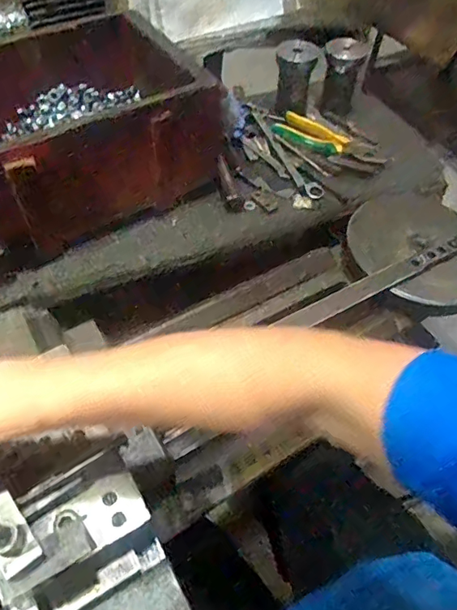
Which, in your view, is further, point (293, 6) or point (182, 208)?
point (293, 6)

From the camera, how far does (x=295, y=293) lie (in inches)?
24.31

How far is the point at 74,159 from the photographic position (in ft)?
2.243

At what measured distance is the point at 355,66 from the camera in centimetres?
82.5

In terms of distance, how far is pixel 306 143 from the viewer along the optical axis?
0.786 metres

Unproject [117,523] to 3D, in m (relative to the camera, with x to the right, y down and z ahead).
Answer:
(-0.085, 0.168, 0.376)

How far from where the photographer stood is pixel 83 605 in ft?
1.240

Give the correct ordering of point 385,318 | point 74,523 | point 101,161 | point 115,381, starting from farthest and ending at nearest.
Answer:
1. point 101,161
2. point 385,318
3. point 74,523
4. point 115,381

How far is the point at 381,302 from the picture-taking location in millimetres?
596

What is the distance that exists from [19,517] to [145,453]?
140 mm

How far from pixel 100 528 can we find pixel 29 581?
0.192 feet

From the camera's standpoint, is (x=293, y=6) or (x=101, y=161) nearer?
(x=101, y=161)

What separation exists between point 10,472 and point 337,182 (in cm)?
57.7

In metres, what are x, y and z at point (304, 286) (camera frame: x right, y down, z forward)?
(0.096, -0.023, 0.618)

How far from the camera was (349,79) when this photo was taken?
835 mm

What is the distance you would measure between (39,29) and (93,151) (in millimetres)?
288

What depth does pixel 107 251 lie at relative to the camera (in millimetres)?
658

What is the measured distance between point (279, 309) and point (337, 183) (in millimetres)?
247

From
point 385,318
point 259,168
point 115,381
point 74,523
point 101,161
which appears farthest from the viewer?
point 259,168

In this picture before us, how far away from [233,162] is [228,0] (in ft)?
0.901

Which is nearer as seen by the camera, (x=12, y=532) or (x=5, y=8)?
(x=12, y=532)

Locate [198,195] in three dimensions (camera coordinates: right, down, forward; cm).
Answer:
(-4.2, -15.6, 70.2)

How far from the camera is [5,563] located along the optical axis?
31.9 centimetres
